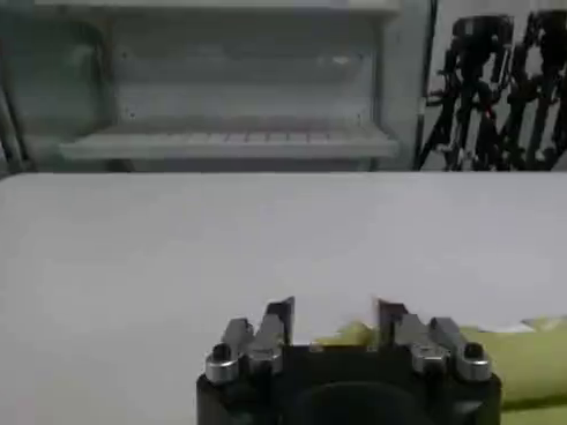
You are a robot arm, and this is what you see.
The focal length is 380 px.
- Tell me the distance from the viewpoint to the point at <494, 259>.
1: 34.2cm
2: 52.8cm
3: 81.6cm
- 1
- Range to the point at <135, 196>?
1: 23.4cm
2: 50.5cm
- 2
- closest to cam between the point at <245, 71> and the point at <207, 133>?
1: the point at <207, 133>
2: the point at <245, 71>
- 1
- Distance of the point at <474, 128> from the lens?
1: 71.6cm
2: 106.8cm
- 2
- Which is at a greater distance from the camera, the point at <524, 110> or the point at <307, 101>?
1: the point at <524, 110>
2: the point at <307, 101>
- 2
